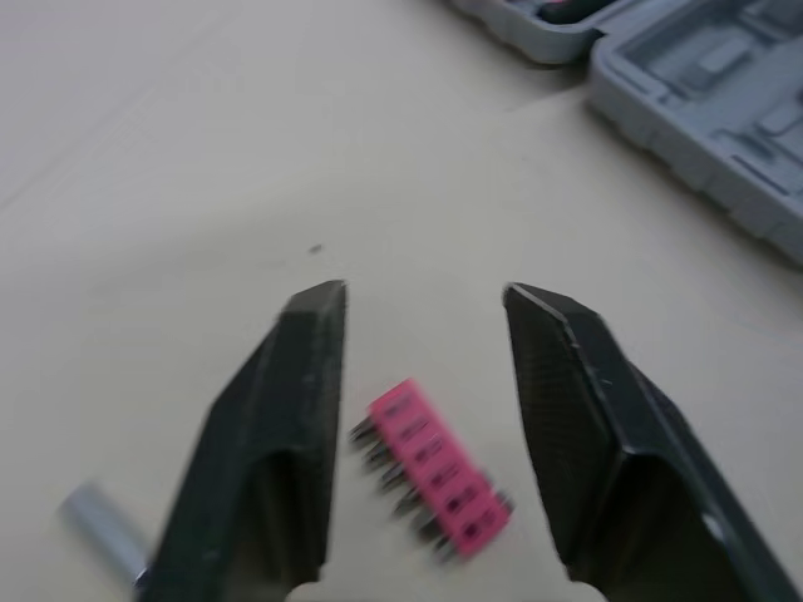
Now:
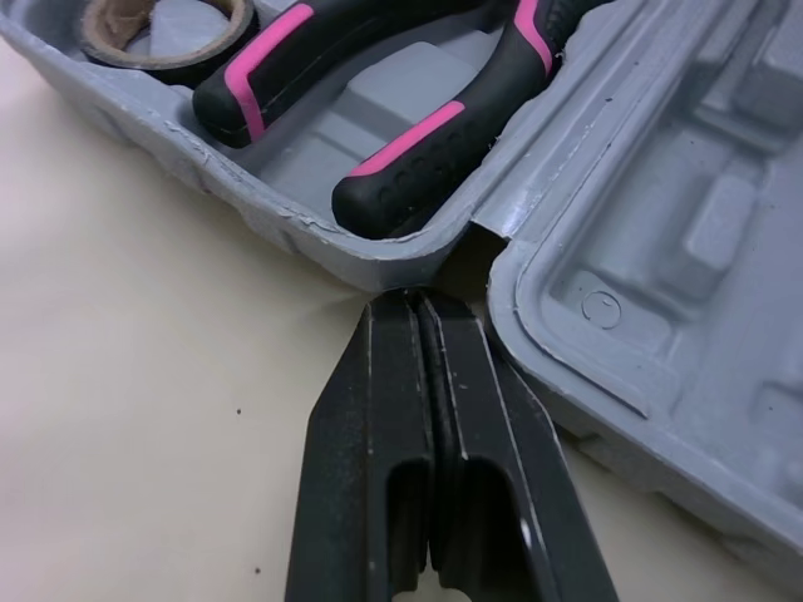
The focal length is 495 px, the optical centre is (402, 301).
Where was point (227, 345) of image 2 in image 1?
[495, 117]
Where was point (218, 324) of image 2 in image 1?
[491, 108]
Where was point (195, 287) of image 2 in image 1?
[480, 92]
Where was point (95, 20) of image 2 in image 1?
out of view
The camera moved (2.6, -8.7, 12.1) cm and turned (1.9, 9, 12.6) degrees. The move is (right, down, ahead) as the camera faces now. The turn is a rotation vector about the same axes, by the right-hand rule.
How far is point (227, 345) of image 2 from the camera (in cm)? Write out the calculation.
In image 1: (495, 117)
Lens distortion: small
Corrected for the turn = (495, 117) rotated by (-1.9, -9, -12.6) degrees = (377, 130)
Disparity in y = 130 - 345 = -215 px
Pixels from centre = 130 - 301 = -171 px
Depth = (focal length × move down - pixels from centre × move ahead) / disparity = (495 × (-8.7) - (-171) × 12.1) / (-215) = (-4306.5 - (-2069.1)) / (-215) = -2237.4 / (-215) = 10.4 cm
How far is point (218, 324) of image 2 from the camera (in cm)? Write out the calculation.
In image 1: (491, 108)
Lens distortion: small
Corrected for the turn = (491, 108) rotated by (-1.9, -9, -12.6) degrees = (371, 122)
Disparity in y = 122 - 324 = -202 px
Pixels from centre = 122 - 301 = -179 px
Depth = (focal length × move down - pixels from centre × move ahead) / disparity = (495 × (-8.7) - (-179) × 12.1) / (-202) = (-4306.5 - (-2165.9)) / (-202) = -2140.6 / (-202) = 10.6 cm
